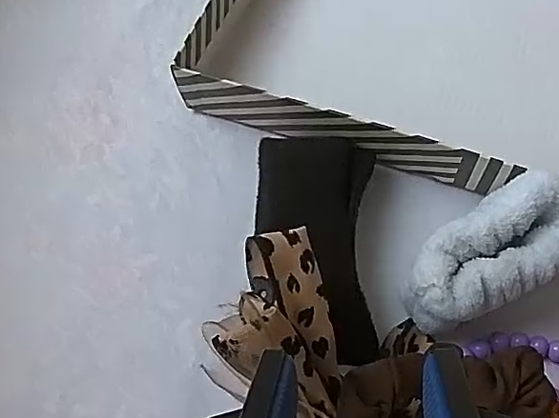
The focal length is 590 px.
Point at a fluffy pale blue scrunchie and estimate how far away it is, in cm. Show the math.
Pixel: (528, 228)
Edges: (471, 212), (521, 293)
Size in the image = sqrt((521 - 471)**2 + (293 - 212)**2) = 95 px
Actual size ~ 3.7 cm
Distance from the camera = focal length * actual size / size in the image = 590 * 3.7 / 95 = 23.0 cm
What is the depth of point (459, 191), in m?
0.282
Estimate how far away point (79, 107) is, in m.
0.295
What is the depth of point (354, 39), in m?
0.329
